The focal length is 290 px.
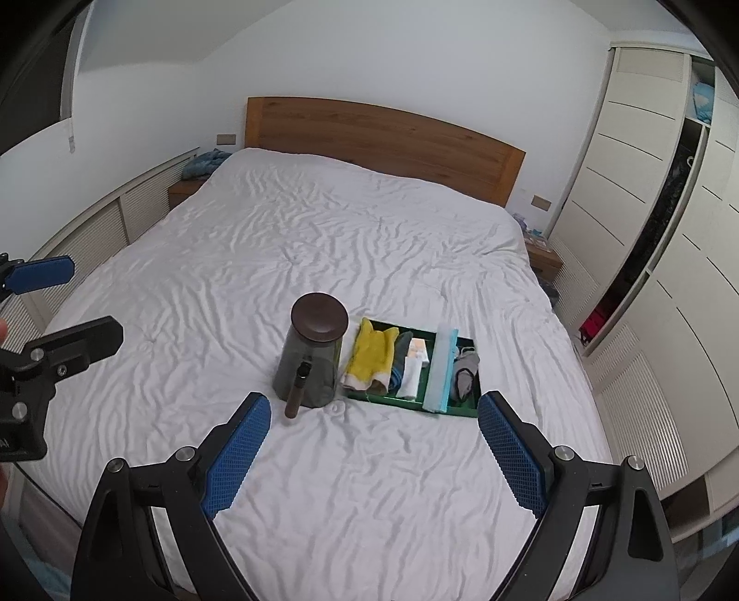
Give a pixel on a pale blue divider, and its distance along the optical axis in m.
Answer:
(442, 367), 0.633 m

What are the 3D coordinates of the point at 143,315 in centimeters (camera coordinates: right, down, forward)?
(-60.1, -0.2, 57.1)

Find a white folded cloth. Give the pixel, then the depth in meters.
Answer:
(411,377), 0.605 meters

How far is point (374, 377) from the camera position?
0.547m

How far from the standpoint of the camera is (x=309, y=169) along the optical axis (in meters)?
1.324

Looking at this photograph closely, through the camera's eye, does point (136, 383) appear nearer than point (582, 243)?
Yes

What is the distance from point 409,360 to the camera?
0.638 m

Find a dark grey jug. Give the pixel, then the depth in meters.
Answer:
(310, 360), 0.434 meters

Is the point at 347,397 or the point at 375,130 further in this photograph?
the point at 375,130

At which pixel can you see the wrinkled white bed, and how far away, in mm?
(324, 231), 1029 mm

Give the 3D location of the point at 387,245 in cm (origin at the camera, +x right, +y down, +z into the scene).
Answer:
(5.4, -26.2, 104.2)

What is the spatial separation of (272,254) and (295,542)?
793 millimetres

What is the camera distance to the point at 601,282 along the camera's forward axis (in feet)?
4.222

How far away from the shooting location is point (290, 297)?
29.04 inches

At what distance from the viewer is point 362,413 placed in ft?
1.784

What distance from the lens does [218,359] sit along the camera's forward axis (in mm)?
556

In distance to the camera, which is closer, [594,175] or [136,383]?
[136,383]

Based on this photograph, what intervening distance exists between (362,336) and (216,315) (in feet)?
1.214

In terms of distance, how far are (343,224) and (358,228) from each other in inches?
2.40

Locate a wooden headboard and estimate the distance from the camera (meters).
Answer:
(384, 134), 1.496 meters

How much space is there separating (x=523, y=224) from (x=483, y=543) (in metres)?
2.023

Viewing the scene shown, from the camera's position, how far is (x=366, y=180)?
135.3 centimetres

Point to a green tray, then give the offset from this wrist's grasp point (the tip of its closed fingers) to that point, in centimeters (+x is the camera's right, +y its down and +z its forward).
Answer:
[462,410], offset (19.1, 16.6, 43.8)
